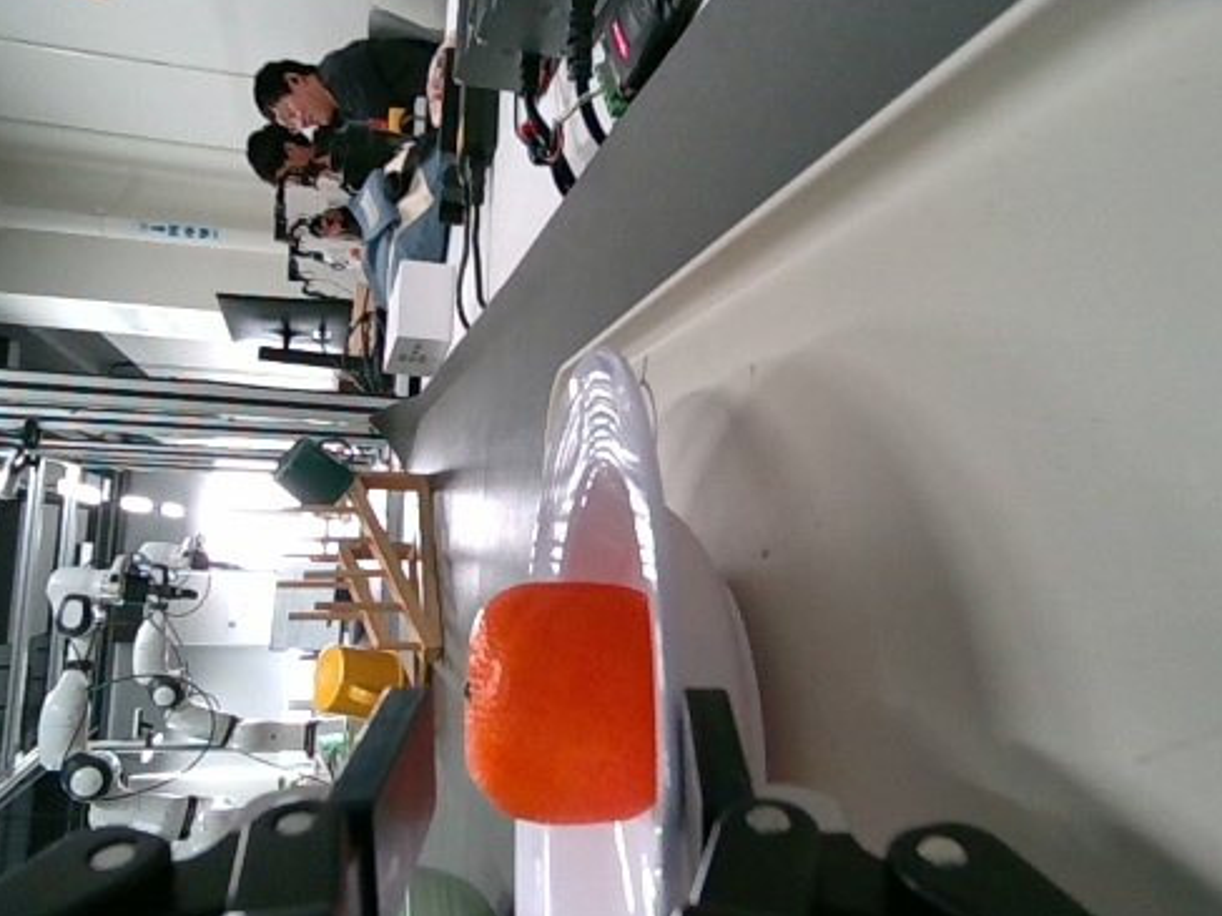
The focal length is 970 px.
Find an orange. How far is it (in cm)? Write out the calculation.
Pixel: (558, 661)
Opposite edges: (560, 583), (560, 821)
Apparent size = 821 - 583 = 238 px
Actual size ≈ 5.8 cm
Depth = focal length * actual size / apparent size = 970 * 5.8 / 238 = 23.6 cm
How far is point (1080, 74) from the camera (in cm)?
14.7
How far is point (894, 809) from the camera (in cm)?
18.0
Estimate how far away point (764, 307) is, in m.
0.253
